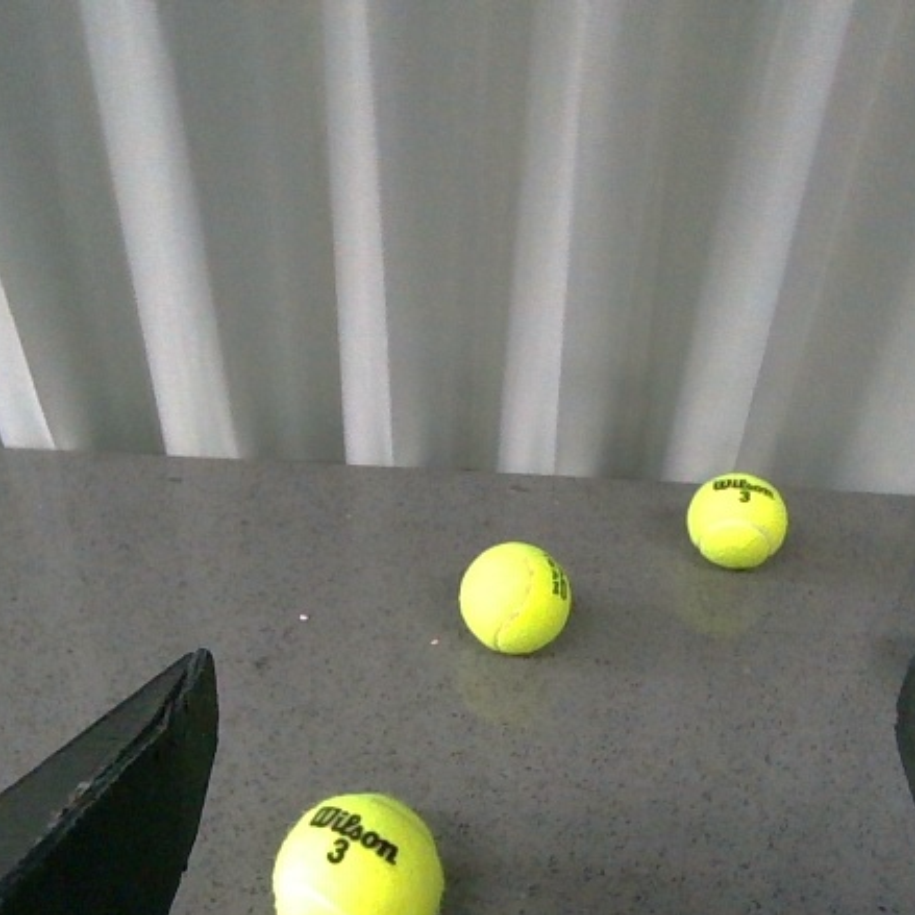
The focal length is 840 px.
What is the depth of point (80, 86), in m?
0.560
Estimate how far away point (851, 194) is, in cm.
59.5
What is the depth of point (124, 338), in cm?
67.5
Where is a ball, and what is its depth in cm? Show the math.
Pixel: (357, 876)
Edges: (274, 884), (442, 884)
Apparent size = 442 - 274 = 168 px
Actual size ~ 6.6 cm
Depth = focal length * actual size / apparent size = 840 * 6.6 / 168 = 33.0 cm
